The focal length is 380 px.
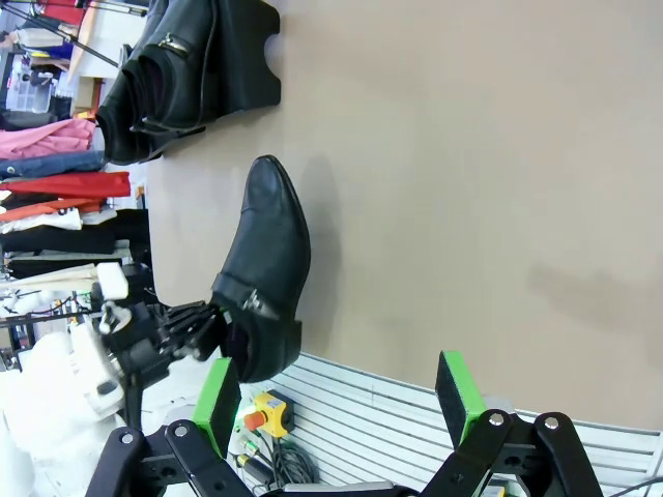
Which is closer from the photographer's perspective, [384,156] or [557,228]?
[557,228]

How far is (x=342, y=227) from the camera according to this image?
0.46 m

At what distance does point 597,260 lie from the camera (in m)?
0.26

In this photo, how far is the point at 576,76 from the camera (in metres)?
0.25

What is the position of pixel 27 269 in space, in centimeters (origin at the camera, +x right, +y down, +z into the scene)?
(-156.1, 7.3, 149.1)

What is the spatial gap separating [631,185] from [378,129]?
271 mm

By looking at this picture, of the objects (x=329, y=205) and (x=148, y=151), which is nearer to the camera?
(x=329, y=205)

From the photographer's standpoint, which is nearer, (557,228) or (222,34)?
(557,228)

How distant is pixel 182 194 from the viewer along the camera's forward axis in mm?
752

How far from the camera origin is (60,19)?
2.52 metres

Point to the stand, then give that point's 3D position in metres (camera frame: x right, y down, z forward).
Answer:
(254, 52), at (-0.108, -0.285, 0.470)

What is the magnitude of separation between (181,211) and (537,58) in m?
0.71

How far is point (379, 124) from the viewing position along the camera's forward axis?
0.41 m

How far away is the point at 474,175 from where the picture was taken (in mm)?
337

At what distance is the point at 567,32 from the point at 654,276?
22.6 cm

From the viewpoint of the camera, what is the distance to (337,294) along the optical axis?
1.559ft

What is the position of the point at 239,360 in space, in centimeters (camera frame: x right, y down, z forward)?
(-10.8, 12.5, 42.7)

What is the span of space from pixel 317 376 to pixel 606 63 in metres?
0.69

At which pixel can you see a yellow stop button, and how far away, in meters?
(267, 411), 0.761 meters
